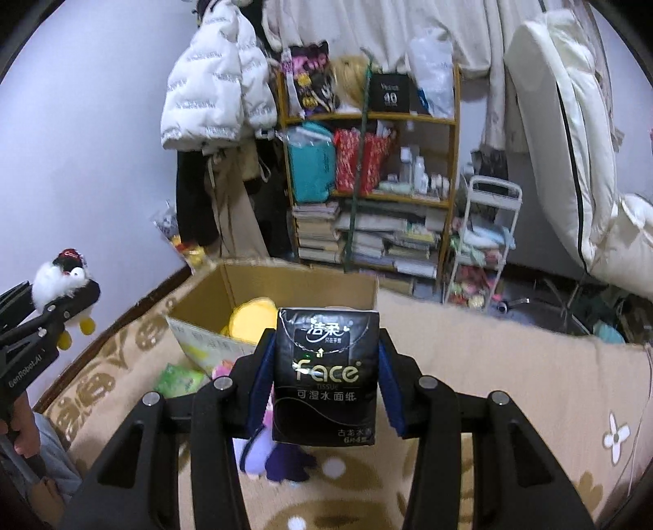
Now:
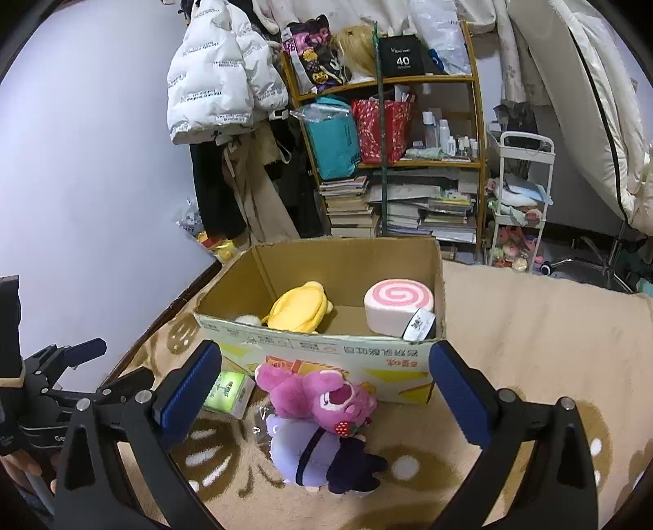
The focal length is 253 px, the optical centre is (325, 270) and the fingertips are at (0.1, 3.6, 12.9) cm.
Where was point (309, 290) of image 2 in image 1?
[266, 308]
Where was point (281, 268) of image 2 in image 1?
[244, 285]
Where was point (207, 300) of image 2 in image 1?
[178, 307]
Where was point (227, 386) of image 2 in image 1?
[188, 382]
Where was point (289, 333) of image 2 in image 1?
[243, 342]
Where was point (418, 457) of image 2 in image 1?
[345, 460]
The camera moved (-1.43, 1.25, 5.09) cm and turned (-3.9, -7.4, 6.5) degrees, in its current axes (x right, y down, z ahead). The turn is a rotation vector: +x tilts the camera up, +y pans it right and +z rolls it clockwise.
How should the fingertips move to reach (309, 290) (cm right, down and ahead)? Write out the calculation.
In image 1: (266, 308)
Lens distortion: small
With the camera's turn undone = (266, 308) rotated by (3.9, 7.4, -6.5) degrees = (303, 294)
Shift in x = 303 - 309 = -6 px, too small to triangulate
Depth by eye ~ 32.4 cm
Right of the camera = (x - centre x) * depth / focal length = (309 - 325) * 32.4 / 253 = -2.0 cm
Down from the camera = (y - centre y) * depth / focal length = (290 - 270) * 32.4 / 253 = 2.6 cm
From the fingertips = (right, down, depth) - fingertips = (-2.0, 2.6, 32.4) - (0.1, 3.6, 12.9) = (-2.1, -1.0, 19.5) cm
If I closed now, would that point be between the fingertips? no
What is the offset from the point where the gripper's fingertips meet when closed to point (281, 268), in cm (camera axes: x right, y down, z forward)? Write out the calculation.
In image 1: (244, 285)
Lens distortion: small
With the camera's turn undone = (244, 285) rotated by (3.9, 7.4, -6.5) degrees = (280, 275)
Shift in y = 275 - 268 = 7 px, too small to triangulate
Depth by eye ~ 35.3 cm
Right of the camera = (x - centre x) * depth / focal length = (281 - 325) * 35.3 / 253 = -6.1 cm
Down from the camera = (y - centre y) * depth / focal length = (268 - 270) * 35.3 / 253 = -0.3 cm
From the fingertips = (right, down, depth) - fingertips = (-6.1, -0.3, 35.3) - (0.1, 3.6, 12.9) = (-6.2, -3.9, 22.4) cm
If I closed now, would that point be between the fingertips? no
